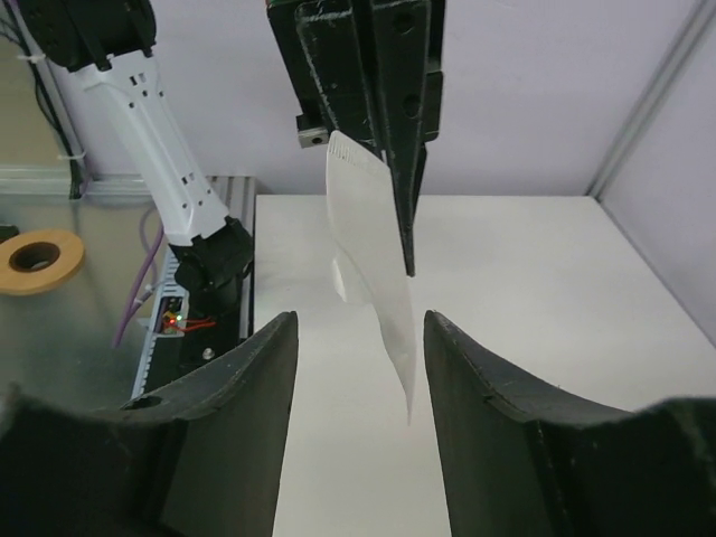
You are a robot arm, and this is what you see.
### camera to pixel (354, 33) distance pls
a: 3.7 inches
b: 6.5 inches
b

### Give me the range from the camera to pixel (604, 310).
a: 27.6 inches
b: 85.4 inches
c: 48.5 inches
a

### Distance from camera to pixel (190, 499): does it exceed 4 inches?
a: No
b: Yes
a

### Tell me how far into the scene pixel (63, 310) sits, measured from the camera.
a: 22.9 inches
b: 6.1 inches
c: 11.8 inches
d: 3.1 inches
a

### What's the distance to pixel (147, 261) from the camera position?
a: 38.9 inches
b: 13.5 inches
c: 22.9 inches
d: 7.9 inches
c

